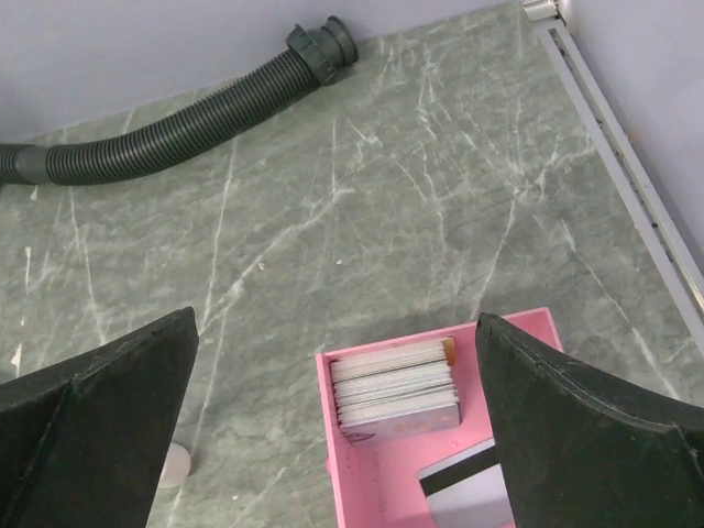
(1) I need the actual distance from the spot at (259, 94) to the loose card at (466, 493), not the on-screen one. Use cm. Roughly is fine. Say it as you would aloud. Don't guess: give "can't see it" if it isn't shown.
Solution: Forty-two centimetres
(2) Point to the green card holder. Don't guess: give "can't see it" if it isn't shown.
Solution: can't see it
